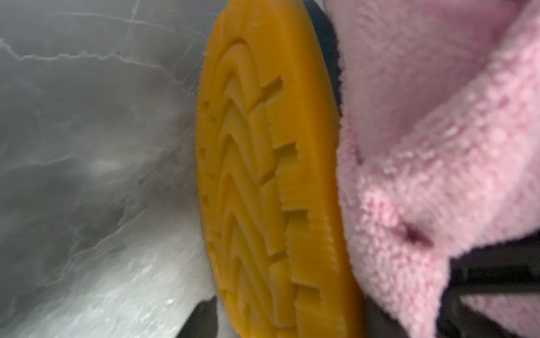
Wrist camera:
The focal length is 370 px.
straight-line distance point (11, 269) to point (347, 131) (cm):
11.6
distance camera to point (235, 280) (cm):
12.7
point (347, 131) distance from lens (cm):
8.1
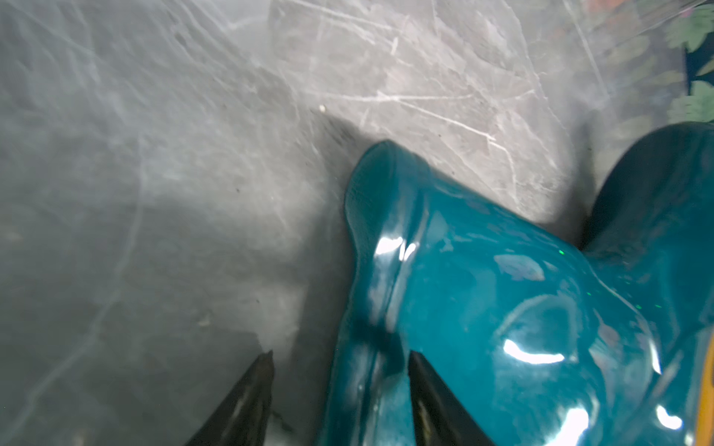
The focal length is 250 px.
straight-line distance point (202, 238) to point (57, 200) (cm):
4.0
distance camera to point (57, 200) (cm):
7.4
point (263, 192) distance from lens (cm):
10.1
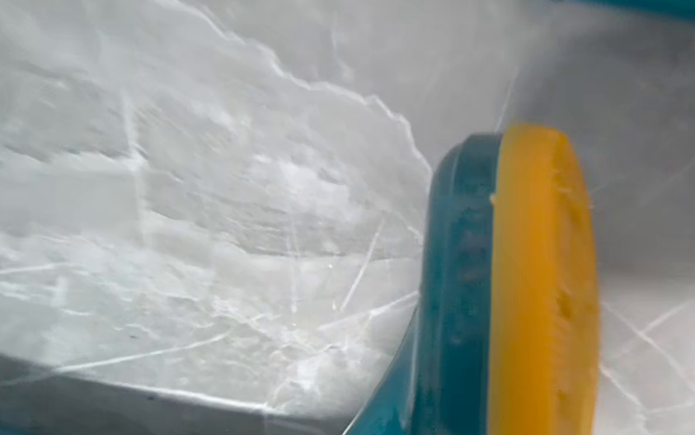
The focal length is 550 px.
straight-line distance point (145, 115) to point (234, 275) (cm):
6.2
distance camera to point (234, 275) (cm):
20.8
point (127, 281) distance from lens (cm):
22.2
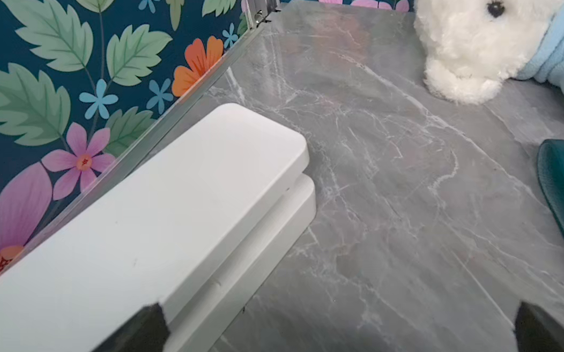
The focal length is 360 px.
straight-line distance point (549, 210) to point (355, 245) (cm):
12.5
distance camera to point (252, 301) (cm):
21.0
point (355, 245) distance from lens (cm):
21.7
